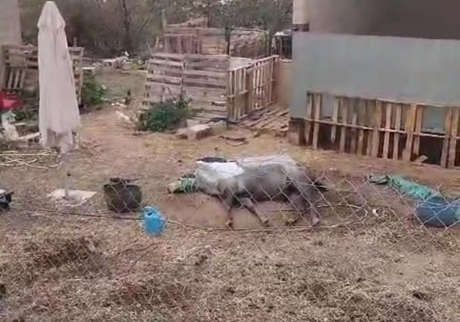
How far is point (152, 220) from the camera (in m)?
6.93
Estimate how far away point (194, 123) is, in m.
12.12
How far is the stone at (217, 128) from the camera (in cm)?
1200.8
